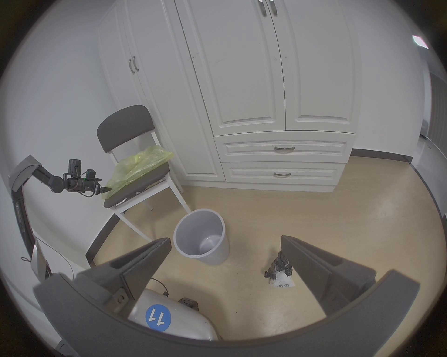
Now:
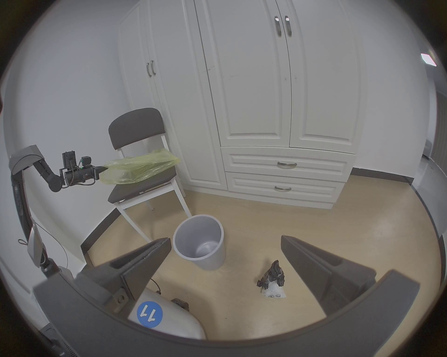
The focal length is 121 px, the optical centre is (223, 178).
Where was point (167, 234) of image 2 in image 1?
[167, 234]
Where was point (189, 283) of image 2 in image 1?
[196, 280]
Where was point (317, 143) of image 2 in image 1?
[314, 124]
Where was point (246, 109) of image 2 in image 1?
[236, 94]
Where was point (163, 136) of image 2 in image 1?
[153, 132]
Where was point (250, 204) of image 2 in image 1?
[250, 193]
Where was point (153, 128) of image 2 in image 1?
[142, 126]
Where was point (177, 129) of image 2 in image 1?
[167, 123]
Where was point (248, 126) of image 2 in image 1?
[240, 112]
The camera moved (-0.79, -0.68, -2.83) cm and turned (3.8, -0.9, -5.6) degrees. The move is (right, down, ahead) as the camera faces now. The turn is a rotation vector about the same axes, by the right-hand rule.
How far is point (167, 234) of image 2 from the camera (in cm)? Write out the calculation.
Same point in image 1: (167, 234)
Lens distortion: too large to triangulate
Depth ~ 76.2 cm
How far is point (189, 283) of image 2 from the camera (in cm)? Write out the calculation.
Same point in image 1: (196, 280)
Lens distortion: too large to triangulate
Depth ~ 48.9 cm
